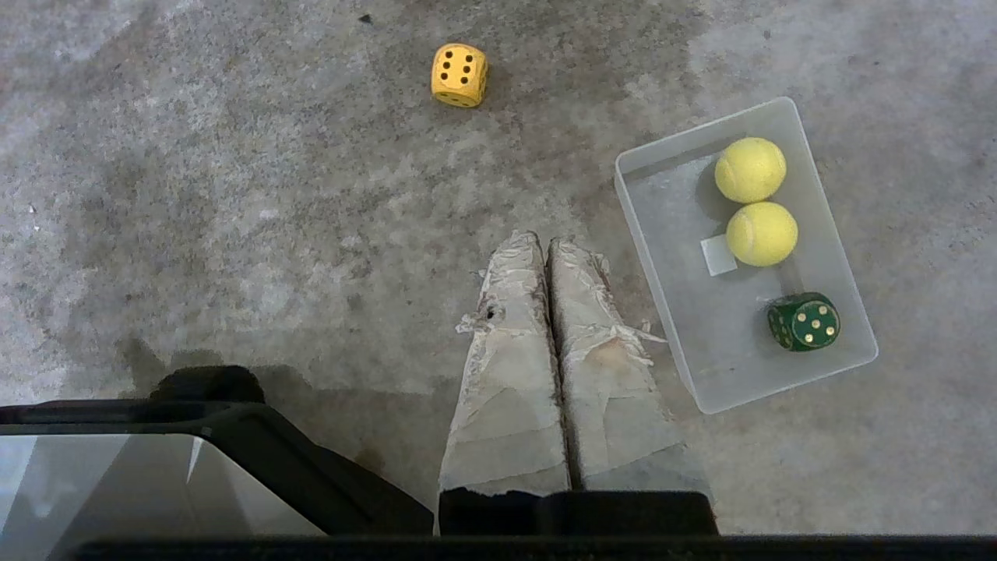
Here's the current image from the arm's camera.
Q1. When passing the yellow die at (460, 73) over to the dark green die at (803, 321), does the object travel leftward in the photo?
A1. no

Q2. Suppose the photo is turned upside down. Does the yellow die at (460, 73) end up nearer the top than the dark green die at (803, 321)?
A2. no

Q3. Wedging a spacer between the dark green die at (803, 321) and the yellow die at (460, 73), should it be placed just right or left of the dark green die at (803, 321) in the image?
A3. left

